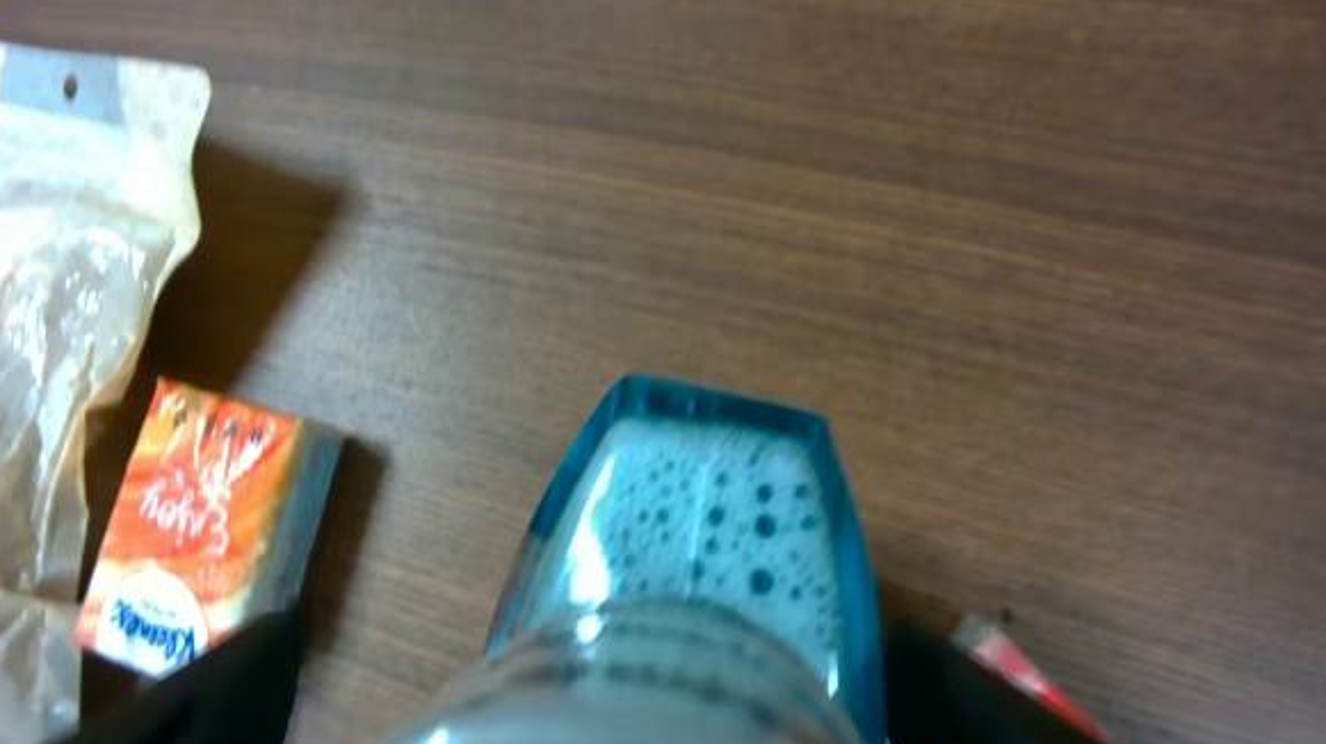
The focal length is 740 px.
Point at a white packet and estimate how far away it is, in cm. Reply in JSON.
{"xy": [30, 190], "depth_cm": 23.2}
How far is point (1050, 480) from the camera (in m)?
0.182
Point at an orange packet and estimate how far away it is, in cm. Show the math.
Pixel: (233, 462)
Endpoints: (112, 511), (301, 570)
Span in the image = √((301 - 112)² + (570 - 511)²) = 198 px
Physical span ≈ 5.3 cm
Distance = focal length × physical span / span in the image = 740 × 5.3 / 198 = 19.8 cm
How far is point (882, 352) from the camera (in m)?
0.196
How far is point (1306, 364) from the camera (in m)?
0.177
